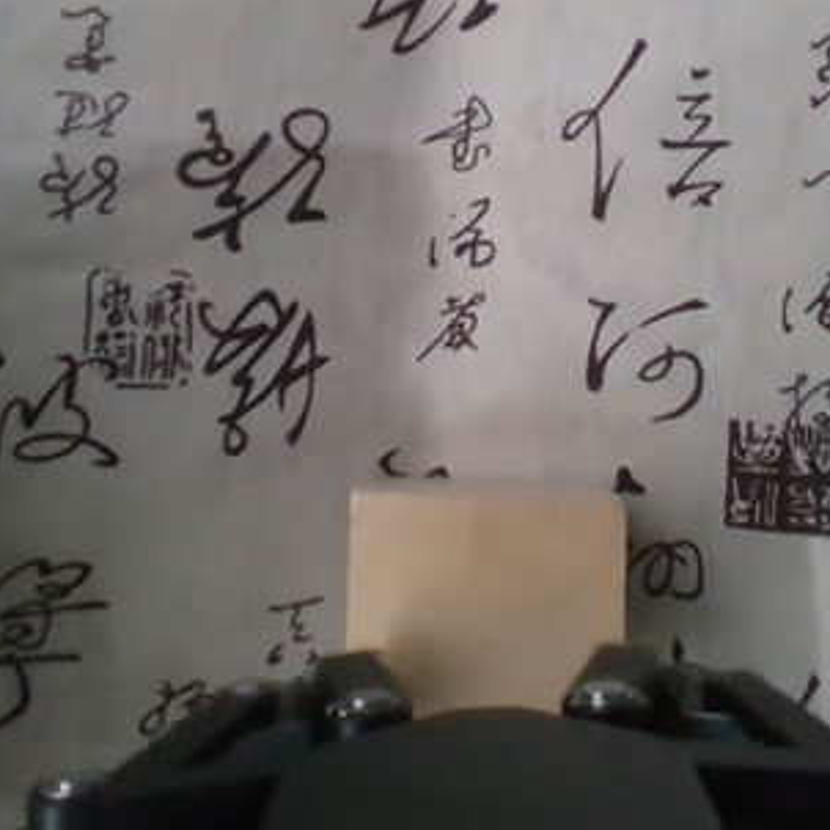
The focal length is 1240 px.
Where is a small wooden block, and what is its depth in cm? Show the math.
Location: (485, 559)
Opposite edges: (350, 599), (622, 599)
Span in pixels = 622 - 350 = 272 px
True span ≈ 5.8 cm
Depth = focal length × true span / span in pixels = 1240 × 5.8 / 272 = 26.4 cm
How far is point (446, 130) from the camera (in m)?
0.326
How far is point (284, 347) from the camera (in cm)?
32.2
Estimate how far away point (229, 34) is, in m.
0.327
